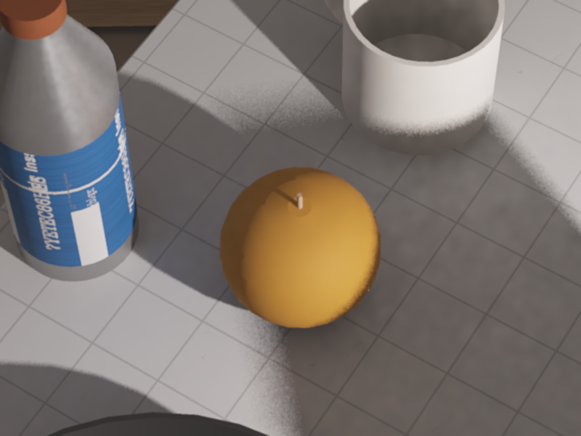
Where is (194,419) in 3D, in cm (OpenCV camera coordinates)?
(-4.5, 9.4, 85.3)

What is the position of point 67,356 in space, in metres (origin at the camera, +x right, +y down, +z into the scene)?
(-0.113, 0.070, 0.923)

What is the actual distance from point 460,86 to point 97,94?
0.21 metres

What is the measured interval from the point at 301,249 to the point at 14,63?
16.4cm

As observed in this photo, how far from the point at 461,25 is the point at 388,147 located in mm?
82

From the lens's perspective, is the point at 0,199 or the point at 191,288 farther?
the point at 0,199

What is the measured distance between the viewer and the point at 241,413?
2.969 feet

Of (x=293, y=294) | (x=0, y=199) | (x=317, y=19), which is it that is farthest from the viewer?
(x=0, y=199)

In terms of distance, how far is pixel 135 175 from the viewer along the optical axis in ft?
3.23

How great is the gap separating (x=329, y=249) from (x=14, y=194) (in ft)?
0.52

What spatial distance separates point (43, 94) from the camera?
2.708ft

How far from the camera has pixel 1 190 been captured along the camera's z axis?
2.00 m

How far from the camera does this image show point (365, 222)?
89.2 centimetres

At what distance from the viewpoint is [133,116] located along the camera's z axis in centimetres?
100.4

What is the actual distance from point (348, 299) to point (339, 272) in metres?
0.02

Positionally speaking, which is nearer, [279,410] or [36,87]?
[36,87]

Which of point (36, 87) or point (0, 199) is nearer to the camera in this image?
point (36, 87)

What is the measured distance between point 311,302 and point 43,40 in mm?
185

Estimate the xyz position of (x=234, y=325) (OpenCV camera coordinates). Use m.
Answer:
(-0.029, 0.055, 0.932)

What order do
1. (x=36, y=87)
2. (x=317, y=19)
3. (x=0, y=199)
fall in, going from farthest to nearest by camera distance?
(x=0, y=199) → (x=317, y=19) → (x=36, y=87)

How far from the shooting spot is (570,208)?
3.178 ft

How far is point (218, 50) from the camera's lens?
102.9 cm

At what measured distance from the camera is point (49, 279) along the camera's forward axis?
94.8 centimetres
